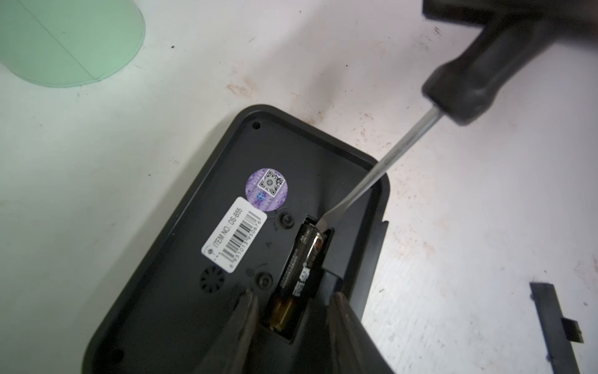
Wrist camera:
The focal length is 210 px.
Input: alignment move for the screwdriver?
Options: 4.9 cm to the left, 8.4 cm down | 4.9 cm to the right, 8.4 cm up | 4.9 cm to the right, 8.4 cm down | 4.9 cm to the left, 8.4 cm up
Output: 4.9 cm to the right, 8.4 cm up
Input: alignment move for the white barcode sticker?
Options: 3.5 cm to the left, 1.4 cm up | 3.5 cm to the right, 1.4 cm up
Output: 3.5 cm to the left, 1.4 cm up
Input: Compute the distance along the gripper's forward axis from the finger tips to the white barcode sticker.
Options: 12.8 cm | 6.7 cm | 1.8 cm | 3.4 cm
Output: 1.8 cm
